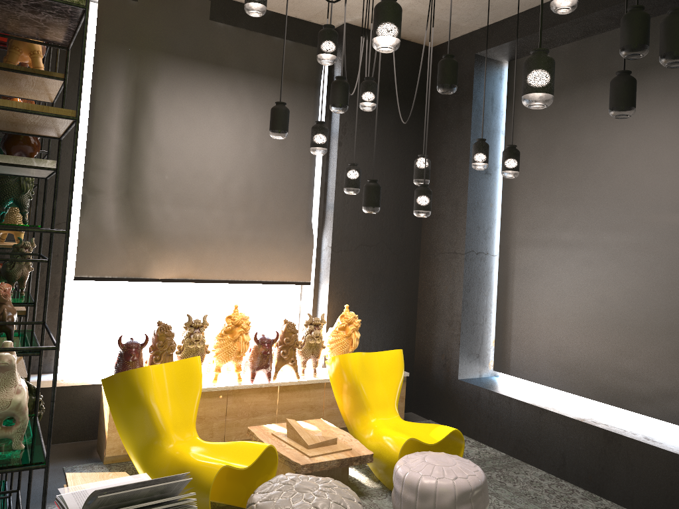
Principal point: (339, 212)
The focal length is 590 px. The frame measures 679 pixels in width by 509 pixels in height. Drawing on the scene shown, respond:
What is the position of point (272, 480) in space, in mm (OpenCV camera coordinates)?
(-385, 1548, 3385)

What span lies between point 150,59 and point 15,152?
310cm

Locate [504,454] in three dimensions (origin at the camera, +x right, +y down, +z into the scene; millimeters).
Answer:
(1420, 2095, 5054)

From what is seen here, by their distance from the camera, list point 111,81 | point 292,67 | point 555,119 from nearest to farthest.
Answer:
point 111,81 < point 555,119 < point 292,67

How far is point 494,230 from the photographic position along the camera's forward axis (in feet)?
19.5

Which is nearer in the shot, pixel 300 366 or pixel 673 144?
pixel 673 144

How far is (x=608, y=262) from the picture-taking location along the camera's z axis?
4860 mm

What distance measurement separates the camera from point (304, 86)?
5.86 metres

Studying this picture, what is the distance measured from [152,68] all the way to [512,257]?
378cm

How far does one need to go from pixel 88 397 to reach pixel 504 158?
380 centimetres

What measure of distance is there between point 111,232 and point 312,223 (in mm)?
1976

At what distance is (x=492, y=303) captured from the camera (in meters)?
5.90

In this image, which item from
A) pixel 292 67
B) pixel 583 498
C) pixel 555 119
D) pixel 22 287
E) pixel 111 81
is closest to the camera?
pixel 22 287

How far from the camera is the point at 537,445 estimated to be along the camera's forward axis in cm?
480

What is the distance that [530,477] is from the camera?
4.58 m

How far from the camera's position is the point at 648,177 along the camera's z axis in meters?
4.63

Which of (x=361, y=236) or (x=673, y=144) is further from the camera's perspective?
(x=361, y=236)

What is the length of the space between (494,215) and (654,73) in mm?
1948

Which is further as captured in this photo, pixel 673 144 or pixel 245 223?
pixel 245 223

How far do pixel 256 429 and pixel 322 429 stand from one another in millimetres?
503

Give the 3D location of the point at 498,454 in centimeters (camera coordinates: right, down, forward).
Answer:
(137, 209, 506)

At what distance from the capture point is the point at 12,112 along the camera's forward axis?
67.3 inches

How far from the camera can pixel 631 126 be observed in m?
4.78
